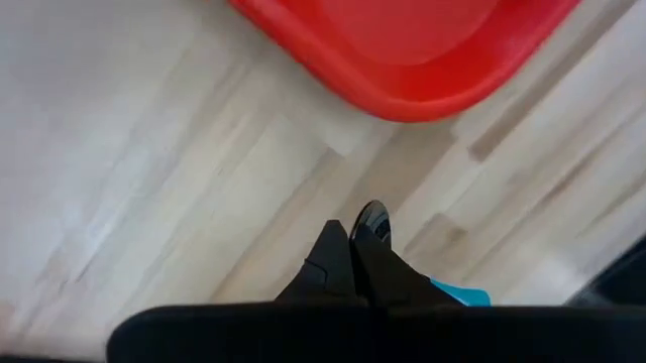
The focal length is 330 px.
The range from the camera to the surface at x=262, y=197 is 16.8 cm.
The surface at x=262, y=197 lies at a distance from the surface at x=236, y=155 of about 2.7 cm.
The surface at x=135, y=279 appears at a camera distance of 16.4 cm.
